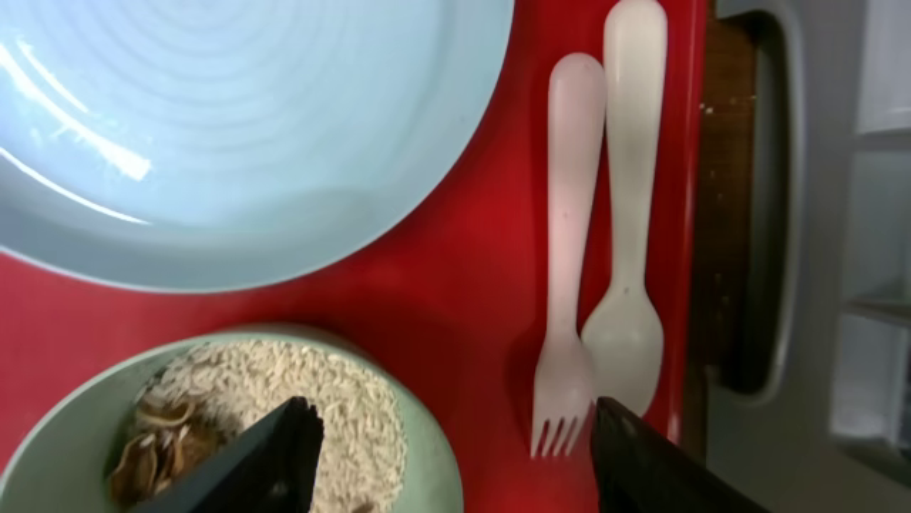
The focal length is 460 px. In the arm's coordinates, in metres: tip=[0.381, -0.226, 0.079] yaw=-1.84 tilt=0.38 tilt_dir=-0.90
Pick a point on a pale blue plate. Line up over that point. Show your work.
Pale blue plate: at (244, 116)
Spot straight below the gripper: (406, 317)
Offset right in the picture ≈ -0.052 m
Offset up in the picture ≈ 0.070 m
Picture right, in the arm's axes = (cos(yaw), sin(yaw)) = (cos(-1.84), sin(-1.84)) = (-0.266, -0.964)
Picture up, in the arm's axes = (-sin(yaw), cos(yaw)) = (0.964, -0.266)
Move = offset right * picture right + offset up * picture up = -0.052 * (-0.266, -0.964) + 0.070 * (0.964, -0.266) = (0.081, 0.032) m
New position = tip + move = (0.381, -0.226) + (0.081, 0.032) = (0.462, -0.194) m
Length of the move = sqrt(0.081^2 + 0.032^2) = 0.087 m
Lined up before the move (within 0.02 m)? 0.087 >= 0.02, so no
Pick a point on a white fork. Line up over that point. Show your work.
White fork: at (565, 257)
Spot straight below the gripper: (406, 317)
Offset right in the picture ≈ 0.058 m
Offset up in the picture ≈ 0.022 m
Picture right, in the arm's axes = (cos(yaw), sin(yaw)) = (cos(-1.84), sin(-1.84)) = (-0.266, -0.964)
Picture up, in the arm's axes = (-sin(yaw), cos(yaw)) = (0.964, -0.266)
Move = offset right * picture right + offset up * picture up = 0.058 * (-0.266, -0.964) + 0.022 * (0.964, -0.266) = (0.006, -0.062) m
New position = tip + move = (0.381, -0.226) + (0.006, -0.062) = (0.387, -0.288) m
Length of the move = sqrt(0.006^2 + (-0.062)^2) = 0.062 m
Lined up before the move (within 0.02 m)? 0.062 >= 0.02, so no
